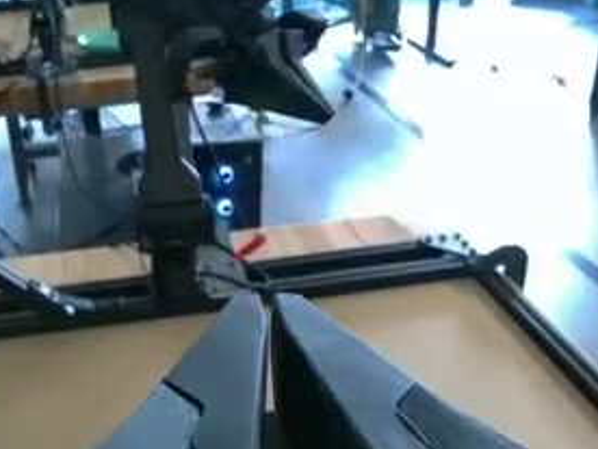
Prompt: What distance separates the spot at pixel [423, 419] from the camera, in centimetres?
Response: It's 7.0 cm away.

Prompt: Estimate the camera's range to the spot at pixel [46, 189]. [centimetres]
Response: I'd say 308.1 cm.

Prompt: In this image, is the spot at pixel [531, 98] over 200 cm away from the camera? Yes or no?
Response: yes

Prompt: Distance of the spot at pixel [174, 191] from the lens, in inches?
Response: Somewhere near 30.6 in.

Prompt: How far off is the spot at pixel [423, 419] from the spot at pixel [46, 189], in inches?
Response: I'd say 127.1 in.

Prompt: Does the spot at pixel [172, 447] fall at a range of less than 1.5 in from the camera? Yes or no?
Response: no

